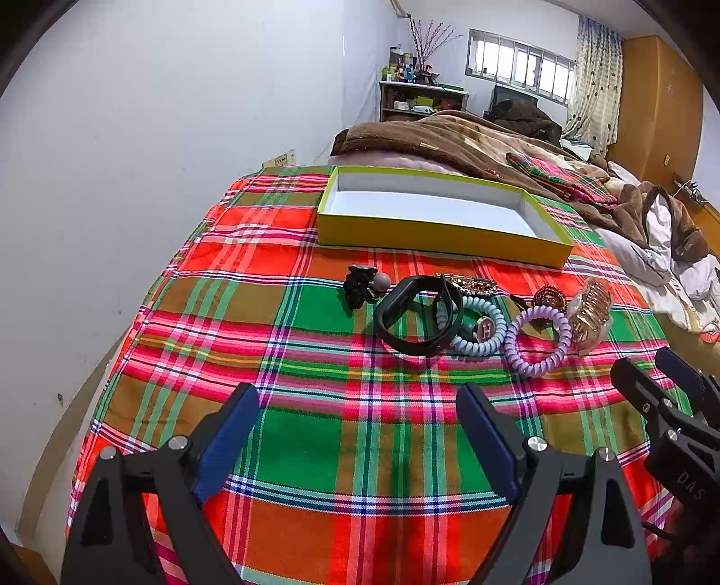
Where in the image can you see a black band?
[419, 316]

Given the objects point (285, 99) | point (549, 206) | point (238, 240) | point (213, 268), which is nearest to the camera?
point (213, 268)

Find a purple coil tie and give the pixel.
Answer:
(537, 339)

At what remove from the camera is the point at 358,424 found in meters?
0.14

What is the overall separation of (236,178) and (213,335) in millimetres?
1037

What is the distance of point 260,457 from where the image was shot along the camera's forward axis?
0.13 m

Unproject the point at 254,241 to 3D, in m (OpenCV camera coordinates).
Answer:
(-0.102, -0.068, 0.259)

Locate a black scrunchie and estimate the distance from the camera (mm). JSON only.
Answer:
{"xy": [361, 285], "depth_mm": 205}

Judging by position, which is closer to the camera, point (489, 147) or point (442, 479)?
point (442, 479)

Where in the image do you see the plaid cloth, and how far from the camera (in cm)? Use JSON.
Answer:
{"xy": [315, 450], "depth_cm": 13.2}

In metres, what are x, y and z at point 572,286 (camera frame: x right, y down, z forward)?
(0.234, -0.025, 0.230)

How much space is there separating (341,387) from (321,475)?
0.06m

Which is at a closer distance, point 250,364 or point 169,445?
point 169,445

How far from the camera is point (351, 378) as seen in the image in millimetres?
166

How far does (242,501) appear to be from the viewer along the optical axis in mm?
109

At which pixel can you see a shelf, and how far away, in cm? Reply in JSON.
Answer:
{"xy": [419, 96], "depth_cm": 184.3}

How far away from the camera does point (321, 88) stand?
46.77 inches

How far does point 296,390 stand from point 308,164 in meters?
1.53

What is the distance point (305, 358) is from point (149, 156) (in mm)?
876

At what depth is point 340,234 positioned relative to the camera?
0.25 metres

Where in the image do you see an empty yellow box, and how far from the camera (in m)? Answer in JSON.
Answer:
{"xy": [433, 234], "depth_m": 0.241}

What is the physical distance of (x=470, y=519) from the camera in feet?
0.33

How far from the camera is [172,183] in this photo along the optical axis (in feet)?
2.32
